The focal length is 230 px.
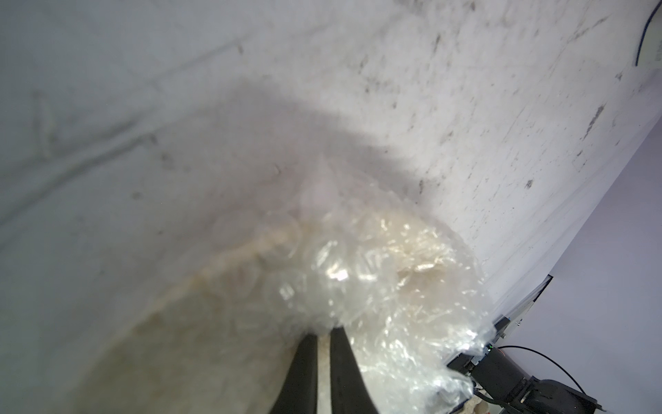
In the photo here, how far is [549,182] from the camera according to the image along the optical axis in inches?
7.39

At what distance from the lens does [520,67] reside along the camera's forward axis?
93mm

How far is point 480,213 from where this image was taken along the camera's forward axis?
0.145 meters

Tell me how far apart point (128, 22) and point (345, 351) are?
9.1 centimetres

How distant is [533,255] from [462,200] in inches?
11.06

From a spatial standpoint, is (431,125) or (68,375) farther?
(431,125)

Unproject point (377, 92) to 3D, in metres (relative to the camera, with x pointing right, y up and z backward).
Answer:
(0.014, 0.029, -0.065)

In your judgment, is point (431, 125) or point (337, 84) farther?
point (431, 125)

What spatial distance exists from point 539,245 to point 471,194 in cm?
26.5

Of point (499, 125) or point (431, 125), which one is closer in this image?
point (431, 125)

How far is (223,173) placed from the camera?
54 millimetres

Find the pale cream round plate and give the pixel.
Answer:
(172,332)

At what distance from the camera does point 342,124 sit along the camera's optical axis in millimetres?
64

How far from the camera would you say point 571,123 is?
0.150 metres

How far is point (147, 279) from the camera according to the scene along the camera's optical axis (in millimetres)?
54

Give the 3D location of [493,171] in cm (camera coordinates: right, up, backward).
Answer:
(9.0, 1.6, -12.6)

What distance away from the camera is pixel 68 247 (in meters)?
0.046

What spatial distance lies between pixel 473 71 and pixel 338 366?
0.102 metres
